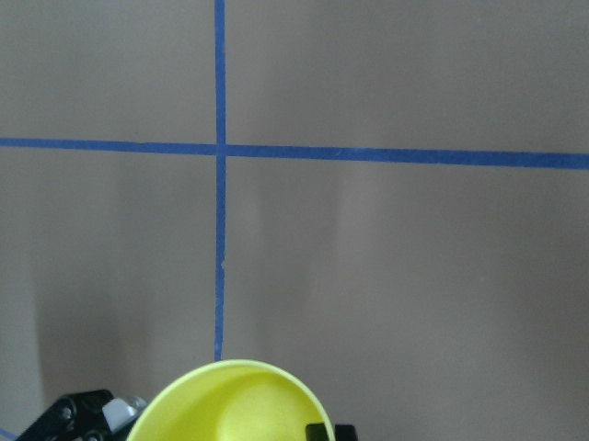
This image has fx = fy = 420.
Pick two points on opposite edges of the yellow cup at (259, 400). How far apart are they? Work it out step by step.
True span ≈ 7.3 cm
Opposite edges: (153, 400), (318, 400)
Span in the image = 318 − 153 = 165 px
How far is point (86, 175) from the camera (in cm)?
48.8
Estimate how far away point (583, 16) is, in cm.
27.8
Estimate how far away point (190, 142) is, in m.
0.42
